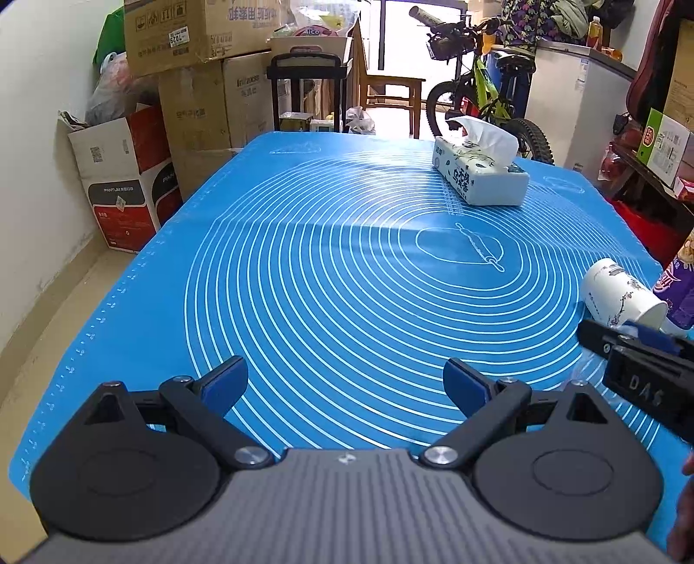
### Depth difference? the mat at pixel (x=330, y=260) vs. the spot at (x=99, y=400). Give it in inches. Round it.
Roughly 9 inches.

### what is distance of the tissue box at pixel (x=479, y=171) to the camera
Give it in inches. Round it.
That's 14 inches.

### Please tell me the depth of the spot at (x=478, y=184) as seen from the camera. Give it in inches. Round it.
I'd estimate 14 inches.

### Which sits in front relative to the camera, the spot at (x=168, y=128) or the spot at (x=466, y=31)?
The spot at (x=168, y=128) is nearer.

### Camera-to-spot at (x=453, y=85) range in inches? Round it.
The depth is 50 inches.

